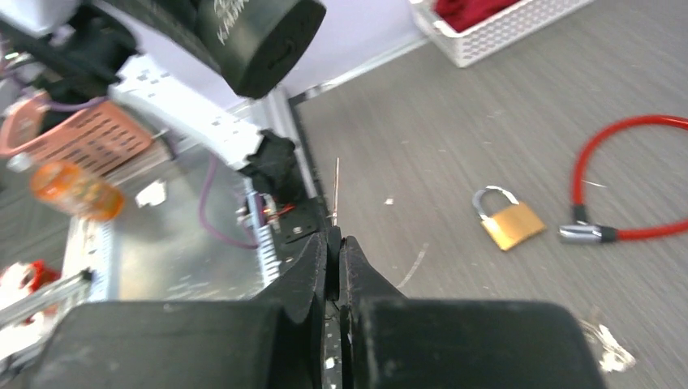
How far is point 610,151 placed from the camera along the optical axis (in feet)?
1.653

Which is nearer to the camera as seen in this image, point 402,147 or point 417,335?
point 417,335

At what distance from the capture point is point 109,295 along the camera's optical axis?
68.3 centimetres

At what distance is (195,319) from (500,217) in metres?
0.523

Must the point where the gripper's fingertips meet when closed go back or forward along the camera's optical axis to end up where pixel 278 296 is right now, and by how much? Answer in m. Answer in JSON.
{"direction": "back", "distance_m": 0.068}

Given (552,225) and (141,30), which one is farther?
(141,30)

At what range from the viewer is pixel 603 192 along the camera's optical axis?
481 mm

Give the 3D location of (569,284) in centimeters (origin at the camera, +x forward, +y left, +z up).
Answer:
(44.3, -29.2, -10.9)

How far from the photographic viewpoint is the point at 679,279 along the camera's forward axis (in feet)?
1.338

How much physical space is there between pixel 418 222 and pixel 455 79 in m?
0.301

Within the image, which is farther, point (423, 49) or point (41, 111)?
point (41, 111)

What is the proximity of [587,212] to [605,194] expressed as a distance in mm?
37

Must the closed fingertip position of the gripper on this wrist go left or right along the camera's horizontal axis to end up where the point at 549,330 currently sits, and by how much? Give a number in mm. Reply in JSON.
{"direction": "right", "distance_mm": 22}

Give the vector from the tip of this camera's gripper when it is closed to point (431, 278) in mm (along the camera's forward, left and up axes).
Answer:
(354, -134, -96)

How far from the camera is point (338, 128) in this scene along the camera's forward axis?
0.702 m

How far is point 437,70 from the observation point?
687mm

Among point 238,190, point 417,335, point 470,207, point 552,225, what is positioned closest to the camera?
point 417,335

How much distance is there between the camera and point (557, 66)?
60.1 centimetres

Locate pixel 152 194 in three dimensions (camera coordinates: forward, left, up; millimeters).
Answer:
(780, 417, 11)

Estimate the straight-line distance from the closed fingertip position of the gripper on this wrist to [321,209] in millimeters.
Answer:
472

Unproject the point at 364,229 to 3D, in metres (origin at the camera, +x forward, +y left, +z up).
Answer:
(0.576, -0.041, -0.051)

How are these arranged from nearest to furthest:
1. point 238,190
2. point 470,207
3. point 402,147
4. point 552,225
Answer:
point 552,225 → point 470,207 → point 402,147 → point 238,190

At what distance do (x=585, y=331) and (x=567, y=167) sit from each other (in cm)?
23.3

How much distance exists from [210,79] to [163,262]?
40.2 centimetres

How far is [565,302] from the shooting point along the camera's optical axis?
0.434 m

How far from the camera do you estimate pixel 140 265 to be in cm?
69.5

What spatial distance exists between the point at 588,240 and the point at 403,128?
1.114 feet
